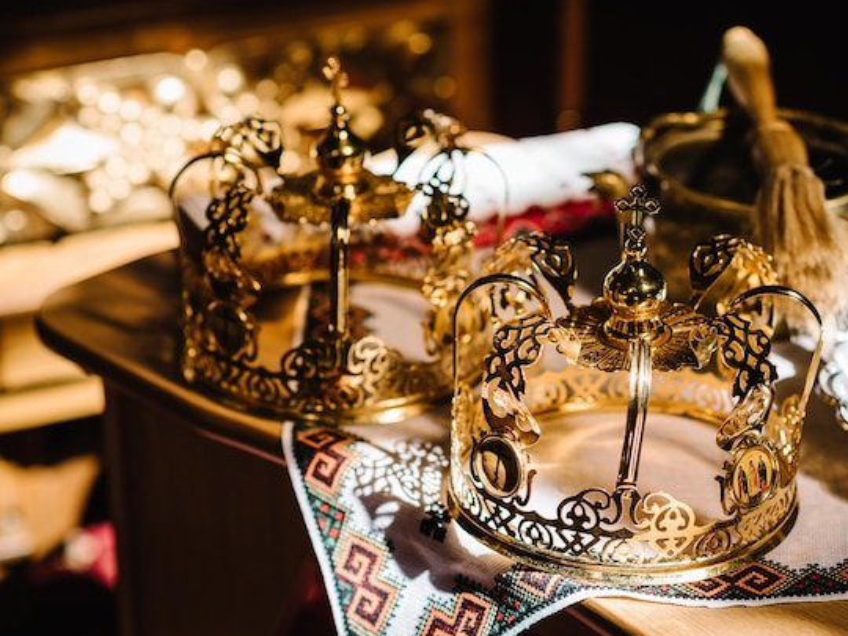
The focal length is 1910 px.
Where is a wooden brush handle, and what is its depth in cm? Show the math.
Pixel: (760, 99)
Edge pixels: (732, 27), (785, 164)
Span in the image = sqrt((785 - 732)^2 + (164 - 27)^2) = 147 px
True span ≈ 10.0 cm
Distance from the camera = focal length * true span / span in the image = 1910 * 10.0 / 147 = 129.9 cm
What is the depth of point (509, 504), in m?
1.103
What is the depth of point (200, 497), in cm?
144.5
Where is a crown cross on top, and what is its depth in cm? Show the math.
Pixel: (638, 215)
Edge pixels: (633, 252), (639, 184)
Span in the image = sqrt((639 - 633)^2 + (252 - 184)^2) = 68 px
True span ≈ 3.9 cm
Distance from the camera = focal length * true span / span in the image = 1910 * 3.9 / 68 = 109.5 cm
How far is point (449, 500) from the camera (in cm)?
115.2
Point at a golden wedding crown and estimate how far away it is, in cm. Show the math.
Pixel: (630, 412)
Edge pixels: (451, 431), (809, 390)
Span in the image = sqrt((809 - 451)^2 + (431 - 390)^2) = 360 px
True span ≈ 21.0 cm
Distance from the camera = focal length * true span / span in the image = 1910 * 21.0 / 360 = 111.4 cm
